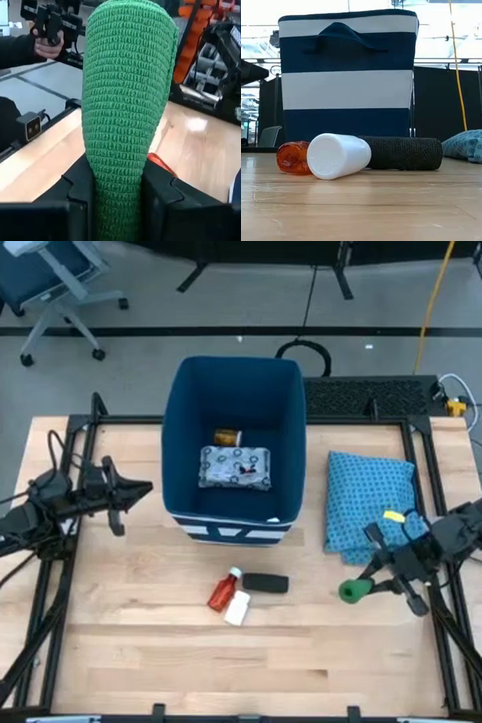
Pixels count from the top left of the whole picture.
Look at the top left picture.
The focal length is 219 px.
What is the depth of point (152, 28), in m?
0.08
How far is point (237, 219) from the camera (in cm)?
3.5
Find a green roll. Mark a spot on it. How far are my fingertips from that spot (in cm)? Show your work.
Where the fingertips would meet: at (110, 160), depth ~ 10.9 cm
Green roll: at (126, 100), depth ~ 7.8 cm
Forward = object depth - fingertip depth = 7.8 - 10.9 = -3.1 cm
Right of the fingertips ~ 0.3 cm
Down from the fingertips ~ -2.6 cm
Distance = sqrt(forward**2 + right**2 + down**2) = sqrt((-3.1)**2 + 0.3**2 + (-2.6)**2) = 4.1 cm
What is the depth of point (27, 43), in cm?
63.4
